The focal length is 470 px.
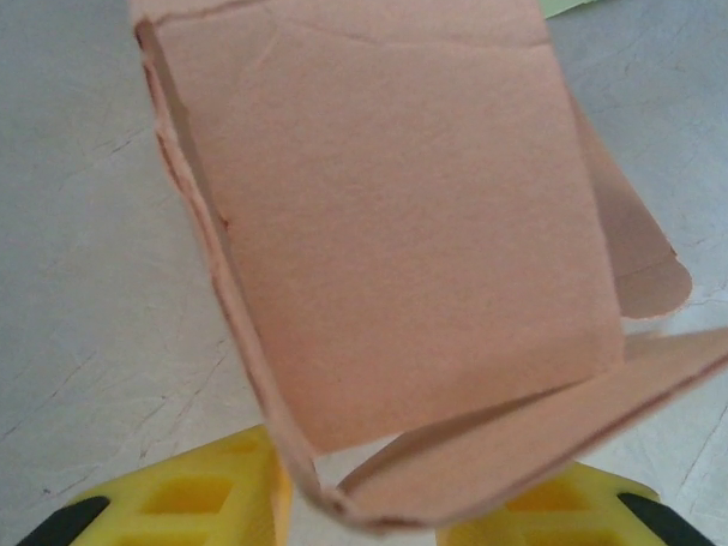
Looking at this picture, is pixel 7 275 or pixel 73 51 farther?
pixel 73 51

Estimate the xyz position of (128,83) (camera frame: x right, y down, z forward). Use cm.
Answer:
(-9.5, -7.7, 18.7)

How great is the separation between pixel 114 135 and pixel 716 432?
0.906 feet

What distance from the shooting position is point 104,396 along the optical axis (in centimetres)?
14.0

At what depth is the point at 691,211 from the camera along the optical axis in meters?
0.261

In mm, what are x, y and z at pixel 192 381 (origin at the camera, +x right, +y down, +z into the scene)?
(-55, 34, 149)

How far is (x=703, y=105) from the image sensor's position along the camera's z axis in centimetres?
31.1

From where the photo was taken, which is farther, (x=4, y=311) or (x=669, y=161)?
(x=669, y=161)

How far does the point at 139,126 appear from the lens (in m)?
0.181

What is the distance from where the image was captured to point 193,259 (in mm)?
165

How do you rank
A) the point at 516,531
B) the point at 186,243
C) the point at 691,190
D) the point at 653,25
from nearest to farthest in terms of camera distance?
the point at 516,531, the point at 186,243, the point at 691,190, the point at 653,25

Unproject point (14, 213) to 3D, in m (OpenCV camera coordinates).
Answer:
(-0.116, -0.020, 0.154)

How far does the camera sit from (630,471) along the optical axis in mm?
183

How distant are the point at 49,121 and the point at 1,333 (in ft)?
0.265

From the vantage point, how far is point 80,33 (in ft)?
0.624

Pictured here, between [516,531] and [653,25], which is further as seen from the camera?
[653,25]

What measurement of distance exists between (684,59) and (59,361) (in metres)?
0.409

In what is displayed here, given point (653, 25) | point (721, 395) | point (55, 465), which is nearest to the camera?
point (55, 465)

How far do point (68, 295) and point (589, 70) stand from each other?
30.2 cm

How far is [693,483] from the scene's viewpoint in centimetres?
18.9

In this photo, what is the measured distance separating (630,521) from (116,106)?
0.666ft

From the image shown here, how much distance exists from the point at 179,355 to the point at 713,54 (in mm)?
413

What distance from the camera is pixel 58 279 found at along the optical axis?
0.149 m
